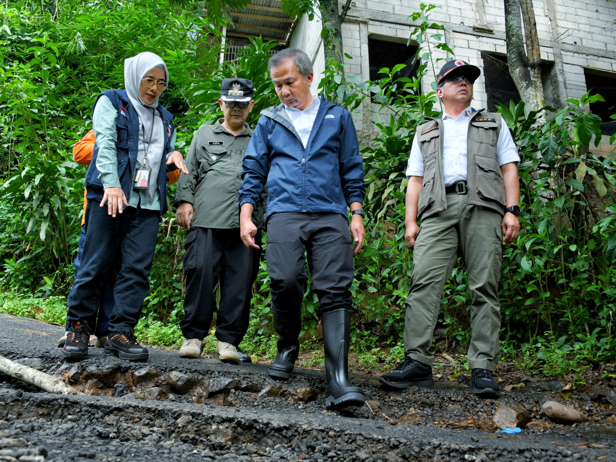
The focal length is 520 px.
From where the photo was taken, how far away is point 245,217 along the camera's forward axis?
2864 mm

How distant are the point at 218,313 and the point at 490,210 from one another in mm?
1831

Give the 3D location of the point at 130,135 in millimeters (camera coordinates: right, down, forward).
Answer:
(-1060, -569, 3065)

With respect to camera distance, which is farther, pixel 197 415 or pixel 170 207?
pixel 170 207

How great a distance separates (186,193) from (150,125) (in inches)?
20.9

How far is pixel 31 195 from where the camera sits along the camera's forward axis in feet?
20.9

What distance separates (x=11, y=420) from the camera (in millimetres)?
1929

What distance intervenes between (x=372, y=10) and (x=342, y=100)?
5115mm

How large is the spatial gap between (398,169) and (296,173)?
2095 mm

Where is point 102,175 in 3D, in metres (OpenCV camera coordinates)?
(-1.15, -0.31, 2.86)

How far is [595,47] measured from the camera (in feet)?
34.2

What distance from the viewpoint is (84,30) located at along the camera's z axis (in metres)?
8.90

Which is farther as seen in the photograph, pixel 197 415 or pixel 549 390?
pixel 549 390

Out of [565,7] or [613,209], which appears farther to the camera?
[565,7]

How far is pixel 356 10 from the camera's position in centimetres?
899

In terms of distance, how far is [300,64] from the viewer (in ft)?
9.37

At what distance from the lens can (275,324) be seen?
288 centimetres

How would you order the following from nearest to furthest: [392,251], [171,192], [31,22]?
1. [392,251]
2. [171,192]
3. [31,22]

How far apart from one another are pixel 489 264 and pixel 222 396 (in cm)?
165

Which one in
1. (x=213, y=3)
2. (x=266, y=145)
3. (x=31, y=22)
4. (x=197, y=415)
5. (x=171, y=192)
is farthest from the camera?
(x=31, y=22)

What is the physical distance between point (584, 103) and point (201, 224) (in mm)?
2930

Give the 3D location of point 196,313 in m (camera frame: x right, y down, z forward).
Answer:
(-0.72, 0.54, 3.33)

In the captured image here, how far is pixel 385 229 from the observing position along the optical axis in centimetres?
449
